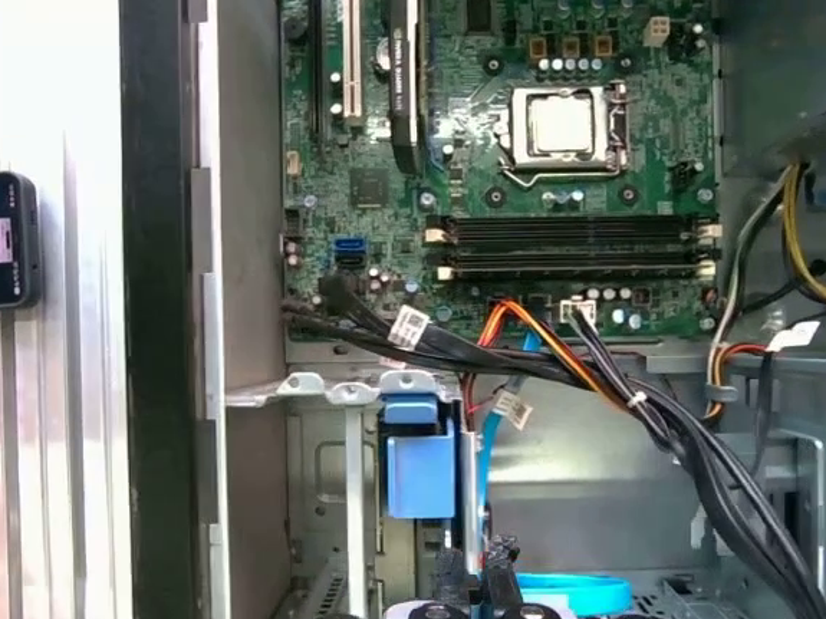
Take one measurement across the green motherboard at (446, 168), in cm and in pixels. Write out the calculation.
Real size ≈ 24.3 cm
Edge pixels: (285, 168), (714, 168)
Size in pixels = 714 - 285 = 429 px
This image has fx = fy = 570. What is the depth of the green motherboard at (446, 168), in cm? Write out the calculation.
Distance from the camera = focal length * real size / size in pixels = 570 * 24.3 / 429 = 32.3 cm
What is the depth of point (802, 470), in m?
0.317
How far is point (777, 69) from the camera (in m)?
0.274
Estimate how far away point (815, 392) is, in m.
0.238
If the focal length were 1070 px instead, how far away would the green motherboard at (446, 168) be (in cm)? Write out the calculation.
Distance from the camera = focal length * real size / size in pixels = 1070 * 24.3 / 429 = 60.6 cm
